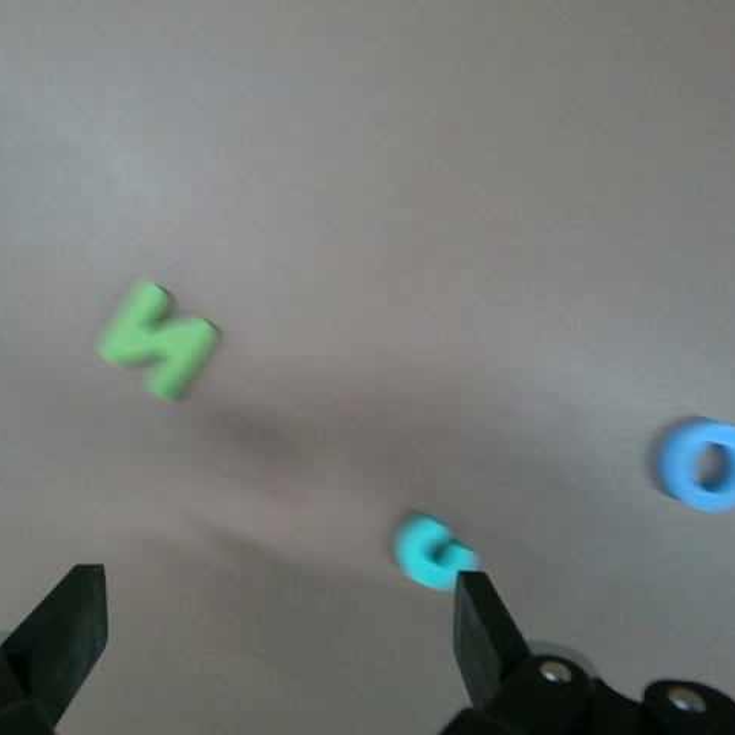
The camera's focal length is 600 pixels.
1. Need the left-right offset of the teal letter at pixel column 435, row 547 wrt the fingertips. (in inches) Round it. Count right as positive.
2
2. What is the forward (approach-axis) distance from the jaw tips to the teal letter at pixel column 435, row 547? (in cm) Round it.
5
